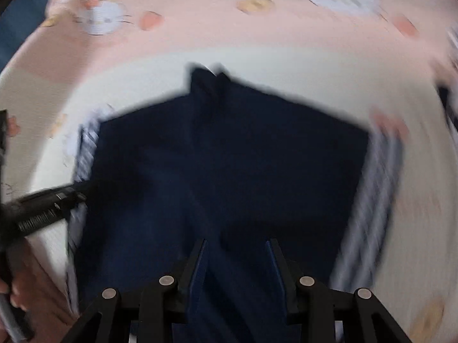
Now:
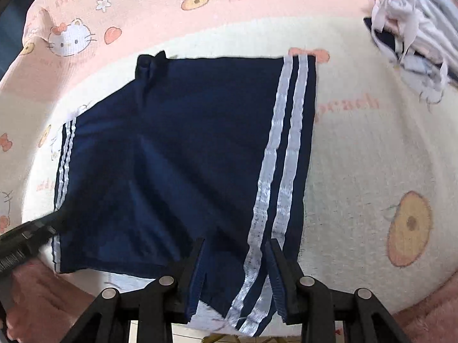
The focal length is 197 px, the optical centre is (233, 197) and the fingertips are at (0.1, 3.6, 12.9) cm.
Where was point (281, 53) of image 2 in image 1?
[358, 111]
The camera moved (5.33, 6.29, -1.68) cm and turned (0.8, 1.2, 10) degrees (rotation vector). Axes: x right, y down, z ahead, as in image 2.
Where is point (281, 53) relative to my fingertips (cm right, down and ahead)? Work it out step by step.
In image 1: (358, 111)
Lens distortion: too large to triangulate
Depth by eye: about 18.3 cm
Right of the camera: about 5.7 cm
Down from the camera: about -17.3 cm
From the fingertips = (right, down, depth) - fingertips = (5.7, -17.3, 18.3) - (0.1, 3.6, 12.9) = (5.6, -20.9, 5.4) cm
Between the fingers? no
